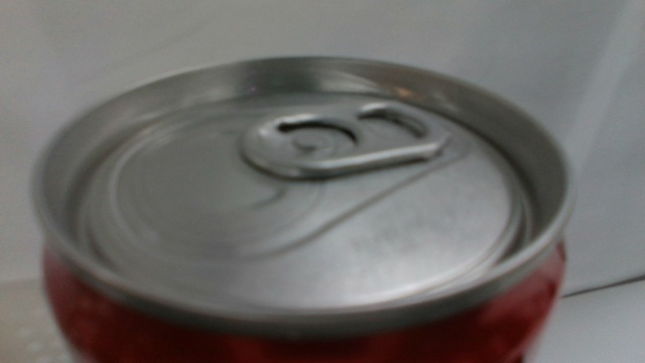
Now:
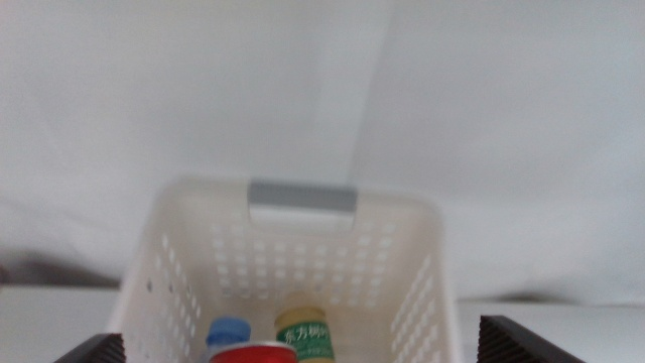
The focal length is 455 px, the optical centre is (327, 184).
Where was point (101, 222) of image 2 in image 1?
out of view
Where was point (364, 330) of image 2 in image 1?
out of view
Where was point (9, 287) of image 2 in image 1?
out of view
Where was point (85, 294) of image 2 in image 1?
out of view
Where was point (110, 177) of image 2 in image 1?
out of view
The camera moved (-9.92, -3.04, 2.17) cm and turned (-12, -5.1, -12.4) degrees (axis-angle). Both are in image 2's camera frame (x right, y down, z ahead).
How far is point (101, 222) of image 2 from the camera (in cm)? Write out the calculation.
Same point in image 1: out of view, so can't triangulate
Estimated depth ≈ 35.8 cm
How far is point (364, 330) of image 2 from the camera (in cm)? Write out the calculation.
Same point in image 1: out of view, so can't triangulate
Estimated depth ≈ 37.9 cm
